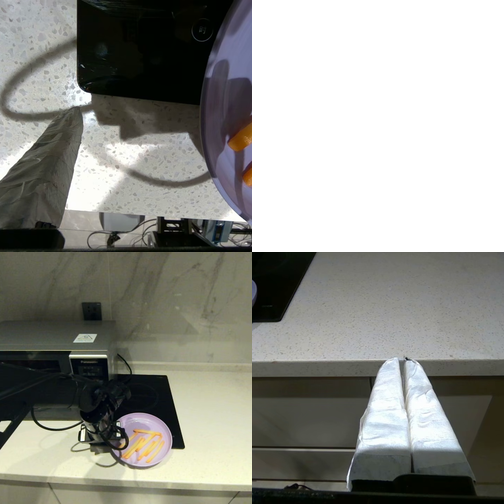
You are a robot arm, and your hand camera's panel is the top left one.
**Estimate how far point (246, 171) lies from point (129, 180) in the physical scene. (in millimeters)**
Around 82 mm

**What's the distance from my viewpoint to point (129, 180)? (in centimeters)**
Around 17.0 cm

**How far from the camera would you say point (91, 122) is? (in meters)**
Around 0.156 m

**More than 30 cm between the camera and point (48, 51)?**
No

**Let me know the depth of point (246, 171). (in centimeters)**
Around 13.6 cm

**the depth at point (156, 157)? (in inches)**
Around 6.3 in

